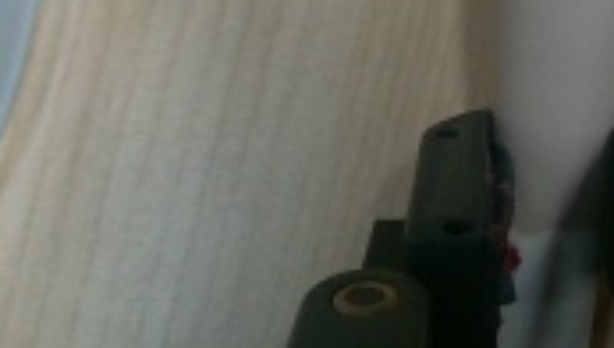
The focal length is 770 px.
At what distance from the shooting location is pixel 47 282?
134 mm

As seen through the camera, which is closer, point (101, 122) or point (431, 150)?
point (431, 150)

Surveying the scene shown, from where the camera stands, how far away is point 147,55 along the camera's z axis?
0.413 ft

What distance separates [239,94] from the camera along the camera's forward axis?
12.2cm

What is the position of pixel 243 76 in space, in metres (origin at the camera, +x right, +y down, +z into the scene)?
(-0.009, -0.015, 0.122)

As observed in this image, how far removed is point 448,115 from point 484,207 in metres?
0.039

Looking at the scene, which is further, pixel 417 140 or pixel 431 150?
pixel 417 140

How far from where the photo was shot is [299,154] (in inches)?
4.72

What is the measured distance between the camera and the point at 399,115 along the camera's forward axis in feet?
0.377

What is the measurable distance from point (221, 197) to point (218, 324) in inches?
0.78

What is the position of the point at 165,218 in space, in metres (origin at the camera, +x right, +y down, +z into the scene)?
(-0.021, 0.007, 0.127)

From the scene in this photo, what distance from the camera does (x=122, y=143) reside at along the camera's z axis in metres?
0.128

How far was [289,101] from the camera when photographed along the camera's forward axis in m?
0.120

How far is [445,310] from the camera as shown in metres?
0.075

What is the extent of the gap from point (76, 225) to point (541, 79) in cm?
7.9

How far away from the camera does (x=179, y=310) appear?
128 millimetres

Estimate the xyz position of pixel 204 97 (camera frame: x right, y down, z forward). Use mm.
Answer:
(-15, -12, 124)

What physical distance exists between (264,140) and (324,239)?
1.8 cm

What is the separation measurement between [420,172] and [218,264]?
0.049 meters

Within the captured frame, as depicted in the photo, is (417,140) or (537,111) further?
(417,140)

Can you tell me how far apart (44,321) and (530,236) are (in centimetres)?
8.2
